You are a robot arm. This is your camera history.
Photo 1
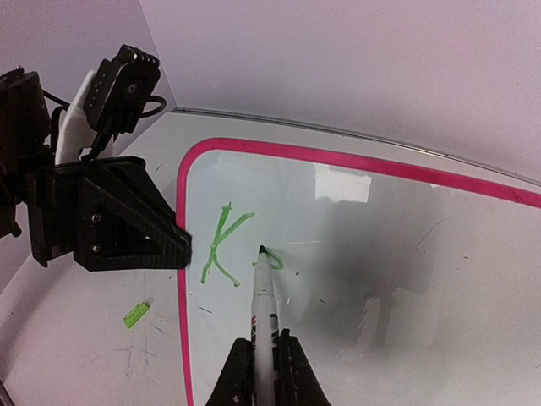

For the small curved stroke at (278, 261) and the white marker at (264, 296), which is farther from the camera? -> the small curved stroke
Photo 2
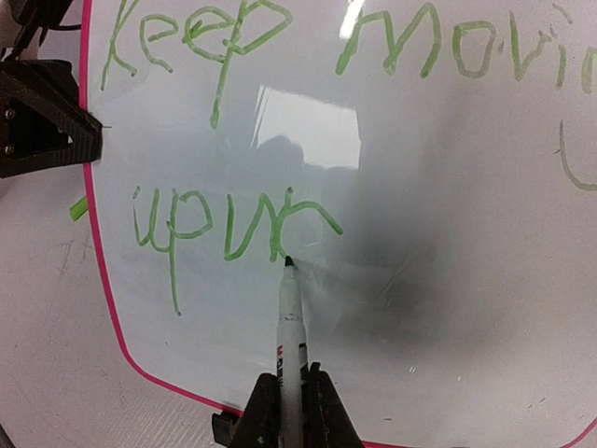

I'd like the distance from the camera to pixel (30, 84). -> approximately 0.123 meters
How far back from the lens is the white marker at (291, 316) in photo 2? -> approximately 0.110 meters
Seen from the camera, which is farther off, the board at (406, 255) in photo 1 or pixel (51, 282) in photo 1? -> pixel (51, 282) in photo 1
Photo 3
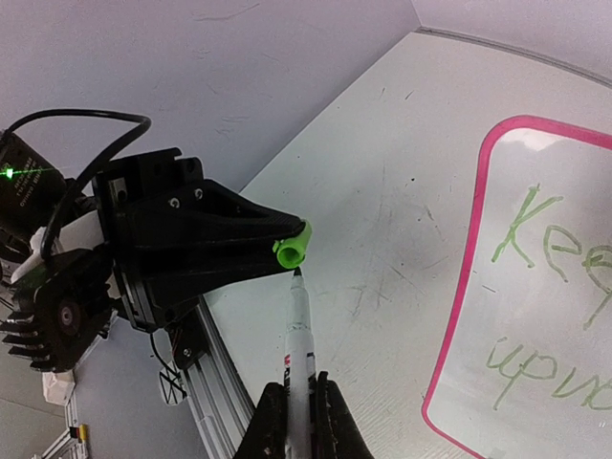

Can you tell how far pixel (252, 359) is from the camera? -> approximately 0.443 meters
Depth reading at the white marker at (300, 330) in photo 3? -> approximately 0.106 meters
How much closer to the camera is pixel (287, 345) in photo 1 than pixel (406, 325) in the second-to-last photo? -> 0.049 meters
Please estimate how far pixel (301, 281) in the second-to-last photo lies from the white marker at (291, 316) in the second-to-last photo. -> approximately 0.029 meters
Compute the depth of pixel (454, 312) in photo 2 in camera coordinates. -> approximately 0.124 meters
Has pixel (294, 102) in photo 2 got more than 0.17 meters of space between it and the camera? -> no
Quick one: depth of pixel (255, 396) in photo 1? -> approximately 0.070 meters
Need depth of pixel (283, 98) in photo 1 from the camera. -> approximately 0.611 meters
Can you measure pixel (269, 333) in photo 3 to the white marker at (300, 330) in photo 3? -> approximately 0.364 meters
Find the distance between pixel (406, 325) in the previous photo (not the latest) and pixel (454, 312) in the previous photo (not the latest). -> approximately 0.023 meters
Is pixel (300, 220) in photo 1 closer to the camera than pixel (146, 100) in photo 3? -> yes
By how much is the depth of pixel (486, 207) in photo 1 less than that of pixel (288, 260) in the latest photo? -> 0.049 meters
